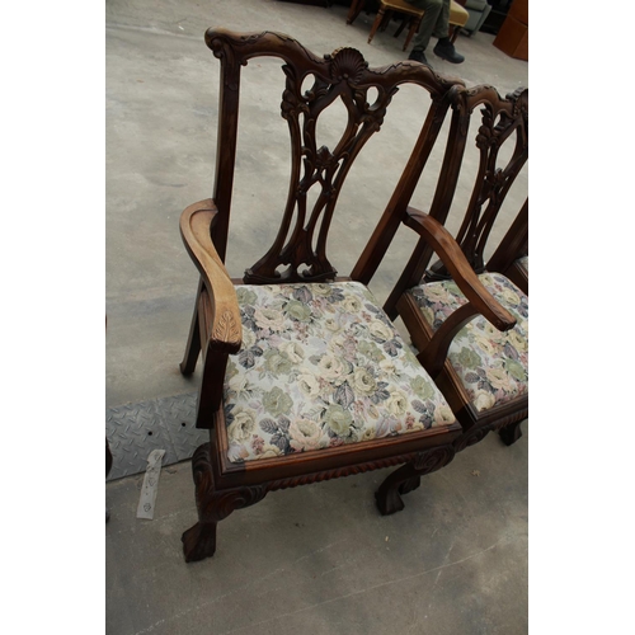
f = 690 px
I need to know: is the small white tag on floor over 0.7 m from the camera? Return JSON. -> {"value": true}
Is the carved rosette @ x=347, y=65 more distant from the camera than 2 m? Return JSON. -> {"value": false}
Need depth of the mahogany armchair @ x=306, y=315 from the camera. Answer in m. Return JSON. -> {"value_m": 1.42}
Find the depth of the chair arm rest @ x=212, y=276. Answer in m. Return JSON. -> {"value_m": 1.17}
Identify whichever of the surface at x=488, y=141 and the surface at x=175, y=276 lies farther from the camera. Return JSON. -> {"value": "surface at x=175, y=276"}
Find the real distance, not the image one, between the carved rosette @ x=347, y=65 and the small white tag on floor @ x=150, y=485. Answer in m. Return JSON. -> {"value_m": 0.97}
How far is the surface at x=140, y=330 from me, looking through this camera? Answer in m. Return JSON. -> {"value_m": 1.80}
